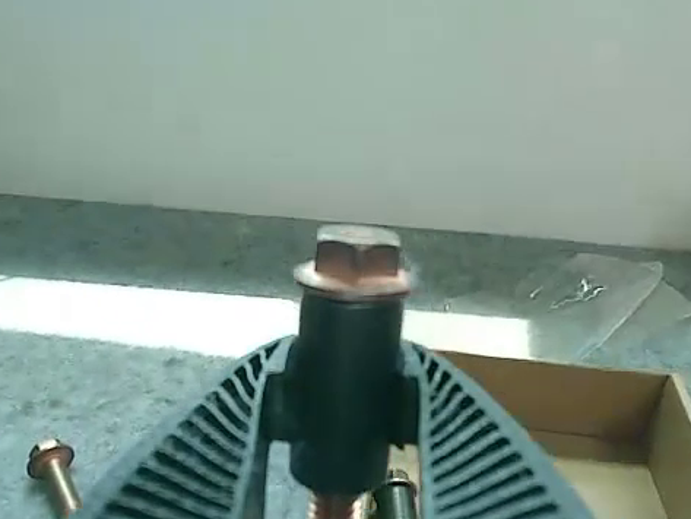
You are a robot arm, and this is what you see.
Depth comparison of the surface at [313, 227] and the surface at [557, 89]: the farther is the surface at [313, 227].
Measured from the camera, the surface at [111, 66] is 19.4 inches away.
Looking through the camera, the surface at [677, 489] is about 12.0 inches away.
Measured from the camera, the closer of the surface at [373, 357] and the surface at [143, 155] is the surface at [373, 357].
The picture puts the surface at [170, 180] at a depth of 21.2 inches.
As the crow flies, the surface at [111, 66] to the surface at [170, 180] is 3.8 inches.
